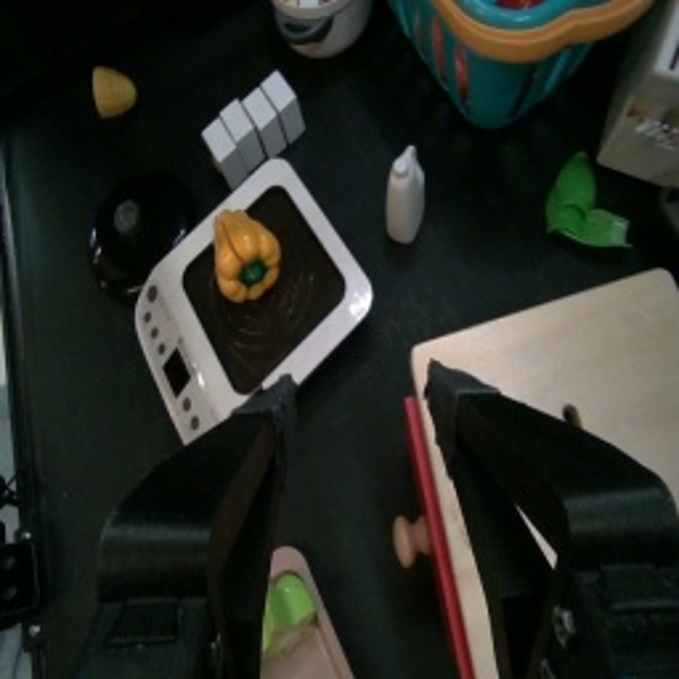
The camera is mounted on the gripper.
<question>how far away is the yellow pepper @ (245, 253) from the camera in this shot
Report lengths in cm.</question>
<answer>31.7 centimeters</answer>
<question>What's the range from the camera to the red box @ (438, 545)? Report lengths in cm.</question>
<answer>22.7 centimeters</answer>
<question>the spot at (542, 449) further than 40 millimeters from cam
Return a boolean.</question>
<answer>true</answer>
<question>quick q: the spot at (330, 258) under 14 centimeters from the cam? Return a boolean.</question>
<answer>false</answer>
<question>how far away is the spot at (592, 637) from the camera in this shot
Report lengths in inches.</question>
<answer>2.6 inches</answer>
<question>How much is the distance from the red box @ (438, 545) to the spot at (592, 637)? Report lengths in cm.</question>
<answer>16.9 centimeters</answer>
